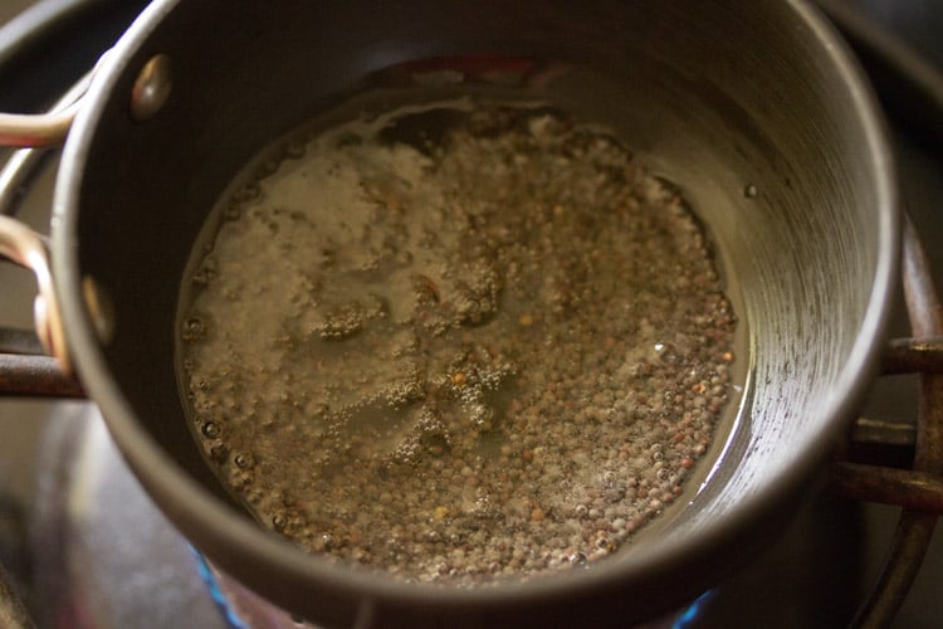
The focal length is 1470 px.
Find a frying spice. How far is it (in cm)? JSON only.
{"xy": [455, 344], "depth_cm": 21.6}
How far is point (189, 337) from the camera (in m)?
0.21
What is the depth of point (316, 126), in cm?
23.8
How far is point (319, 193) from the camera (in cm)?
23.0
